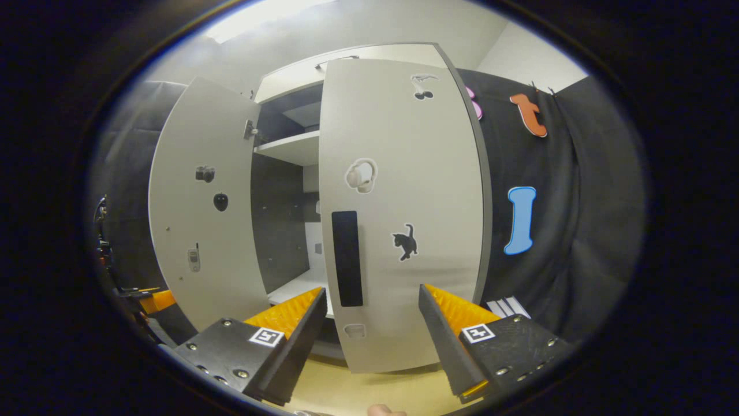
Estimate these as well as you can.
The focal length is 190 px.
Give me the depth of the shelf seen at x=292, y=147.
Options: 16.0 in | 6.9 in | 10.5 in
16.0 in
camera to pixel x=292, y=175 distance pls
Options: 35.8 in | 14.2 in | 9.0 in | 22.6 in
22.6 in
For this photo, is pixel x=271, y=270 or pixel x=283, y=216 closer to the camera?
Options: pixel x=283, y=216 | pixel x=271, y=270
pixel x=271, y=270
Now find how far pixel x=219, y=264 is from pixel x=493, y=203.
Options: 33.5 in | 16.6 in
33.5 in
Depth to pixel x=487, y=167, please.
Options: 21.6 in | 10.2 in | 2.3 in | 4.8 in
10.2 in
